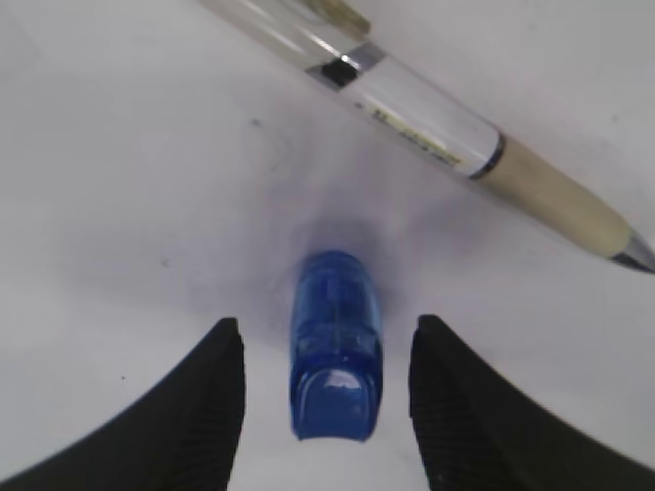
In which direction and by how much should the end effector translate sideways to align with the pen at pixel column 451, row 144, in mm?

26 millimetres to the right or so.

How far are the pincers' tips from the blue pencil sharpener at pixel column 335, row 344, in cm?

The gap is 2.2 centimetres.

